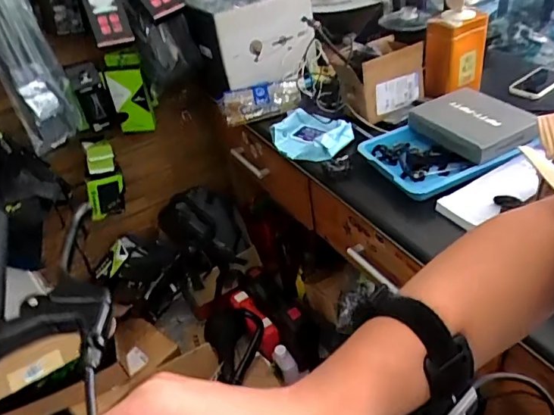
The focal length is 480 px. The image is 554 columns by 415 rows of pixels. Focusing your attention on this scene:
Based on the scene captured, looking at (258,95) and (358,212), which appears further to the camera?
(258,95)

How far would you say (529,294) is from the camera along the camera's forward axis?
30.3 cm

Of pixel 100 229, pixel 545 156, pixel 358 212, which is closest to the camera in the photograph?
pixel 545 156

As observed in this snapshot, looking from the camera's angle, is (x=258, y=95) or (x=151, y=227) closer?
(x=258, y=95)

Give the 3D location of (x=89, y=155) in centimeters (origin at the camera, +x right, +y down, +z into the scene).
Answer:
(-52.6, -14.6, 139.9)

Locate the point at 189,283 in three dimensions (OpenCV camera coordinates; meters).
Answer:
(-0.287, 0.250, 1.608)

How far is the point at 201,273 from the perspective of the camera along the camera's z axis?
1.62 m

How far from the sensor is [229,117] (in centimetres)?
121.9

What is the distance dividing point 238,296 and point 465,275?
1.42 m

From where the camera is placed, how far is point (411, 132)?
1.04 metres

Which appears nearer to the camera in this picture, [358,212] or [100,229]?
[358,212]

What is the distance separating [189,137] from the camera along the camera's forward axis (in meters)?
1.61

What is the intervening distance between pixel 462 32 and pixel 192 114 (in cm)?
82.1

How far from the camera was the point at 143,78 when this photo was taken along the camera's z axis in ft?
4.51

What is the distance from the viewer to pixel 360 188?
95.3 centimetres

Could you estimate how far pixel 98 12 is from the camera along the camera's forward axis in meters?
1.24

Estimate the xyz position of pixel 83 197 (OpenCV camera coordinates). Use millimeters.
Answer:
(-548, -29, 1418)

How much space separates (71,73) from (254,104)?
1.637ft

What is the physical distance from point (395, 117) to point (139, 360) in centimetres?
104.4

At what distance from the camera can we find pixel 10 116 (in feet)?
4.14

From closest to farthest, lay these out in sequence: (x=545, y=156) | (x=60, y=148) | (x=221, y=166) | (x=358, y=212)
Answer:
1. (x=545, y=156)
2. (x=358, y=212)
3. (x=60, y=148)
4. (x=221, y=166)

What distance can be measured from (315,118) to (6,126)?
0.80 meters

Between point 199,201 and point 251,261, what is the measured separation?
271 millimetres
